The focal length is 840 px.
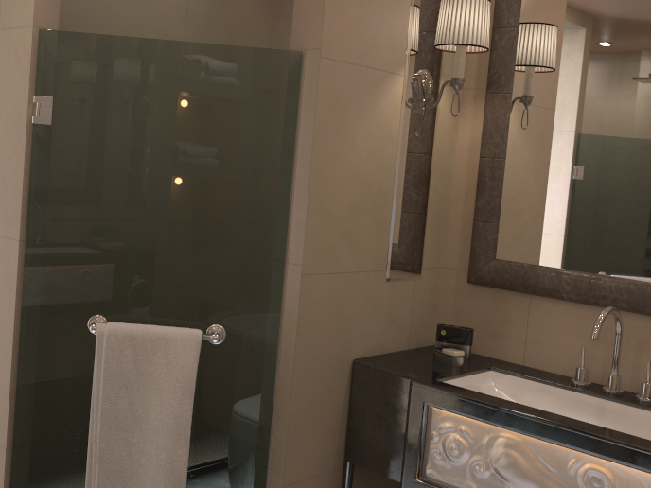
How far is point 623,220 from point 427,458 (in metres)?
0.94

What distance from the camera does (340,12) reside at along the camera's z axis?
2.46 m

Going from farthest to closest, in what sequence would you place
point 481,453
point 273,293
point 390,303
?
point 273,293 > point 390,303 > point 481,453

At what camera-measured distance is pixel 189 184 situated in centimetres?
572

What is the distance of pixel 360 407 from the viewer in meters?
2.69

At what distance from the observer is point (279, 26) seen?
13.0ft

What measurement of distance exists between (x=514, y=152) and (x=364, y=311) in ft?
2.43

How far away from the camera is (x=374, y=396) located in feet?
8.70

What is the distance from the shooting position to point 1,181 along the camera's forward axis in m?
2.51

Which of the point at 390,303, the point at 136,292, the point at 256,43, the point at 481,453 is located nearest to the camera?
the point at 481,453

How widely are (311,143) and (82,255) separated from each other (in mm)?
3523

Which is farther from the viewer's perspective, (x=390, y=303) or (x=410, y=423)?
(x=390, y=303)

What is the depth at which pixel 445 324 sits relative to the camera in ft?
9.52

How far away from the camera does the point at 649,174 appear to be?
2.57 meters

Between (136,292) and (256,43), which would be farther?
(136,292)

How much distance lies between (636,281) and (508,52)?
86 centimetres

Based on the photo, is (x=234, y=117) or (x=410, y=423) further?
(x=234, y=117)

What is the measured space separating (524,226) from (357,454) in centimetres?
93

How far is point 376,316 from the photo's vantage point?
2.78 m

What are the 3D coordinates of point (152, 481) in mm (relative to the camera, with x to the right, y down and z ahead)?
(-502, 691, 2434)

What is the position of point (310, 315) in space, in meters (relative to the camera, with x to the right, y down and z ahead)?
(-0.05, 0.21, 2.53)

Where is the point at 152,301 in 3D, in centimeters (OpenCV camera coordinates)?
(-115, 38, 556)

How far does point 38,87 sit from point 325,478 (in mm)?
3692
